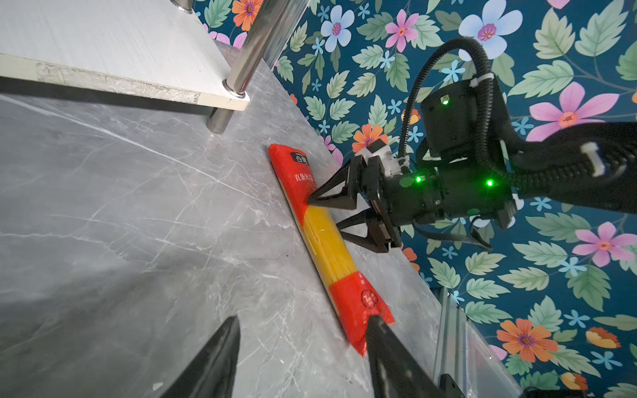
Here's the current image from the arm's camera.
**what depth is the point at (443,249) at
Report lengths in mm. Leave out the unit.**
510

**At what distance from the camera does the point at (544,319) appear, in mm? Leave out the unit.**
430

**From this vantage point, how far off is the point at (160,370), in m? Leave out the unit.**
0.155

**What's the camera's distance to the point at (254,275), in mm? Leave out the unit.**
239

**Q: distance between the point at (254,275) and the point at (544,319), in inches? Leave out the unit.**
22.5

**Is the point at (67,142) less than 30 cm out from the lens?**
Yes

